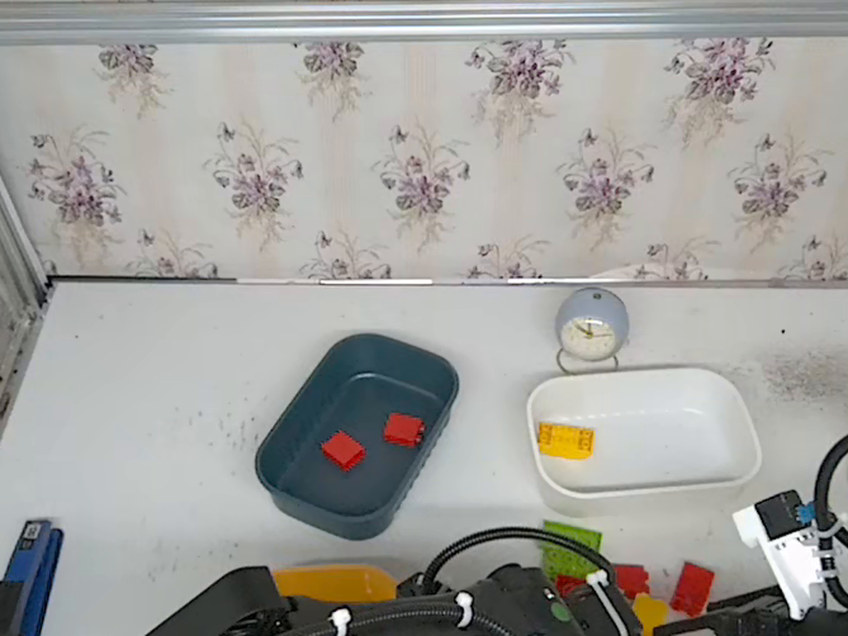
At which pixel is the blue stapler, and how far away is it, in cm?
(13, 622), 88.5 cm
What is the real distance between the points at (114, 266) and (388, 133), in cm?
41.8
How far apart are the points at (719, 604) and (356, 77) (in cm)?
71.2
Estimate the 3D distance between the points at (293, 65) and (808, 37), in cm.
58.8
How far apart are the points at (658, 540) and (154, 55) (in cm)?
79.0
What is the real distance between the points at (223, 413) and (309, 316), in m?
0.201
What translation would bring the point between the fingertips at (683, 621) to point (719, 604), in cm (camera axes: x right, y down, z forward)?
3.8, -0.7, 2.8
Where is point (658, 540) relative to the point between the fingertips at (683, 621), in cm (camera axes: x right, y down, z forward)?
2.7, -3.1, 21.0
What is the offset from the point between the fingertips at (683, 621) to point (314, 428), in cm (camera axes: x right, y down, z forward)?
-34.9, -14.4, 29.5
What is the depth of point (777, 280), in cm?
128.7
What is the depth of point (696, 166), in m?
1.179
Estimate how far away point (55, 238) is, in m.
1.223
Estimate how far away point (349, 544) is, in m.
0.985
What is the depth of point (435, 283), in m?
1.277
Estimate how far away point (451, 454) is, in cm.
107.5
